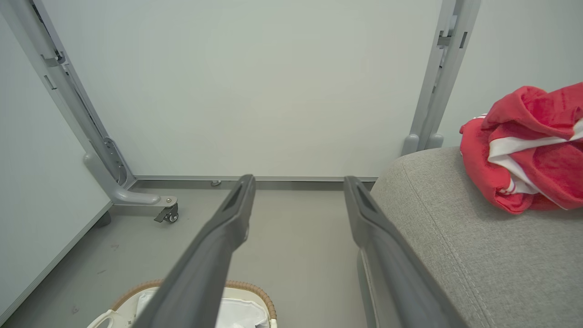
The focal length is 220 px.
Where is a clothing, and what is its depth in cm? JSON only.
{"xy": [524, 151], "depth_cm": 22.3}
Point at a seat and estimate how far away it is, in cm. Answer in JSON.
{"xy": [456, 246], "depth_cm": 23.8}
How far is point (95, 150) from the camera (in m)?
0.66
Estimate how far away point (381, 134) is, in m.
0.65
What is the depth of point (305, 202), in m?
0.76
